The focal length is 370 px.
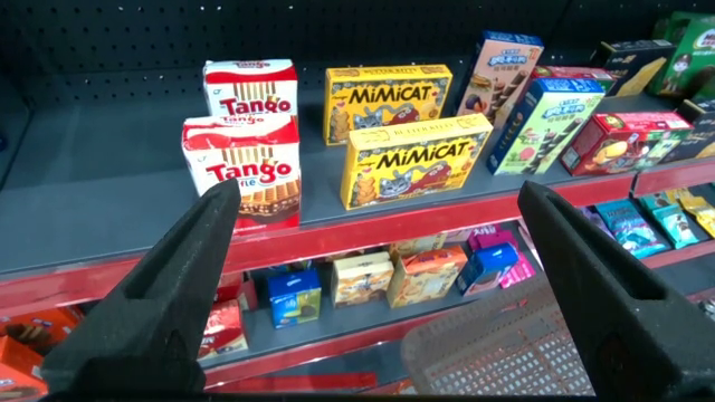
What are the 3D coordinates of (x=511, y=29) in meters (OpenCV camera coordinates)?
(0.287, -0.318, 0.676)

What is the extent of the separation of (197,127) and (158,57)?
0.974 ft

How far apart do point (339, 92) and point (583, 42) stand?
0.587 meters

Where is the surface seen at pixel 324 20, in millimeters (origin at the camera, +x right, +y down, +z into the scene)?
(-48, -280, 566)

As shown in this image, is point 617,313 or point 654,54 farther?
point 654,54

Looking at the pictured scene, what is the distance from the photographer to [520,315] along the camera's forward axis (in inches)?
21.26

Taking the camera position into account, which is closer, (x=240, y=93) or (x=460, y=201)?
(x=240, y=93)

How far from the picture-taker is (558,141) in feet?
1.655

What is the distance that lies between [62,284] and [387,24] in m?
0.564

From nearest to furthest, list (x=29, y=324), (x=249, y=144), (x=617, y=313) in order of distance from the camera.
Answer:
(x=617, y=313) → (x=249, y=144) → (x=29, y=324)

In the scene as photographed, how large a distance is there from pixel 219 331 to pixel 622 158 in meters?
0.723

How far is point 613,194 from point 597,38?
0.366 m

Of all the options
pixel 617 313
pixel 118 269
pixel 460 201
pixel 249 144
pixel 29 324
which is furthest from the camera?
pixel 29 324

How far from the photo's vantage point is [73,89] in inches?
21.08

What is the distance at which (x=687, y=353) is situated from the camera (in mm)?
66

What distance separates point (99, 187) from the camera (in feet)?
1.510

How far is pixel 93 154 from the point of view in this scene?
49.5 cm

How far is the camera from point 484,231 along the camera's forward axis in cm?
99.1

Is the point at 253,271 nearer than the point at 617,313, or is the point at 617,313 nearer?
the point at 617,313

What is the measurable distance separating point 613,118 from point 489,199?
0.696 ft

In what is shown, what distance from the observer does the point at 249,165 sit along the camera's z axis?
34.9 cm

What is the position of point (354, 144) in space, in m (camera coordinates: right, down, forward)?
(-0.001, -0.061, 0.393)

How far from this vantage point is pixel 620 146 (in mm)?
525
